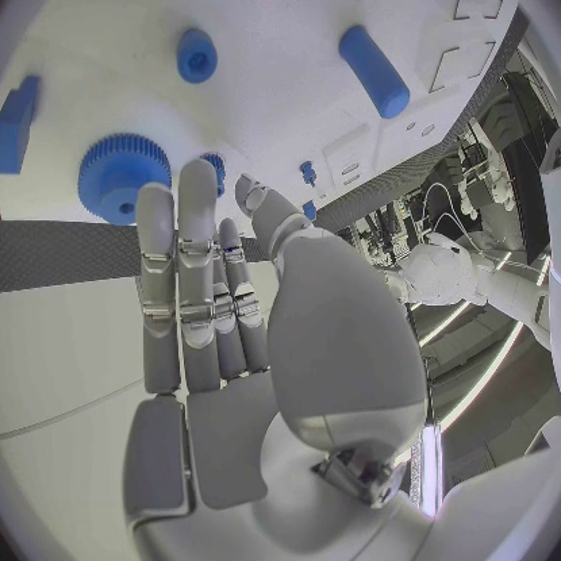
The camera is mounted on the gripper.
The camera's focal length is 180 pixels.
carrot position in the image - not in the image
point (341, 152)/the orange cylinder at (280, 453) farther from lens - orange cylinder not found
